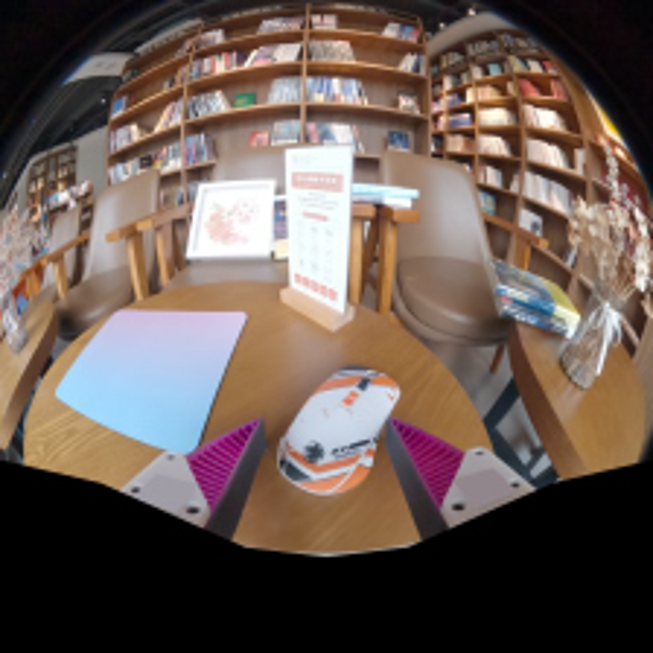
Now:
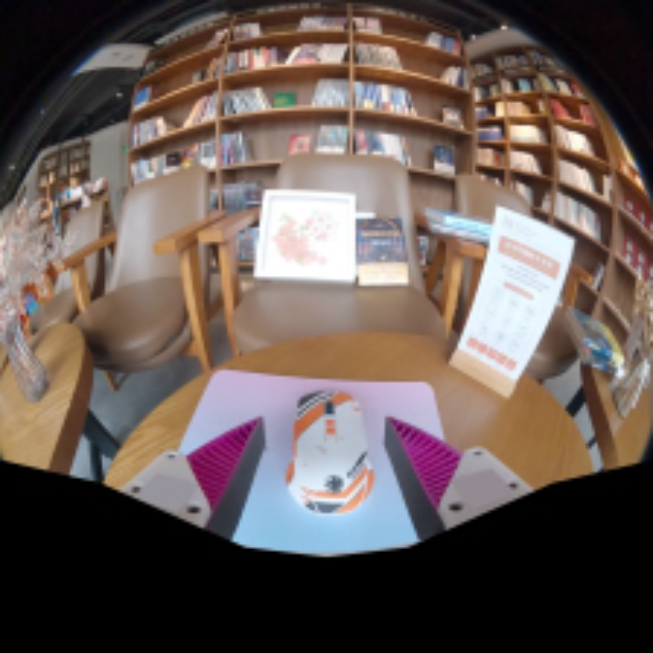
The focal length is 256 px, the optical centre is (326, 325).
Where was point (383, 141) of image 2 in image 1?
[333, 131]
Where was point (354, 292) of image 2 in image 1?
[270, 265]
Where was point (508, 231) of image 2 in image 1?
[296, 166]
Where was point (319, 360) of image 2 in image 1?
[178, 301]
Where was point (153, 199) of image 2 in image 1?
[118, 199]
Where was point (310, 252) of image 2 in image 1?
[234, 233]
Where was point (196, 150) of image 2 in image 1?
[165, 152]
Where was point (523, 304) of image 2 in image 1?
[321, 228]
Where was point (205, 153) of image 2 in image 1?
[172, 154]
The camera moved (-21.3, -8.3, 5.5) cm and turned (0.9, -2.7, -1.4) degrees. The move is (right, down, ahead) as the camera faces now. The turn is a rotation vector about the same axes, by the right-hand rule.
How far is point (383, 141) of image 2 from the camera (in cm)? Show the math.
Match in image 1: (333, 131)
Lens distortion: too large to triangulate
Depth by eye ≈ 125.7 cm
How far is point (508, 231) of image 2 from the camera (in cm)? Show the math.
Match in image 1: (296, 166)
Lens distortion: too large to triangulate
Depth by eye ≈ 20.7 cm
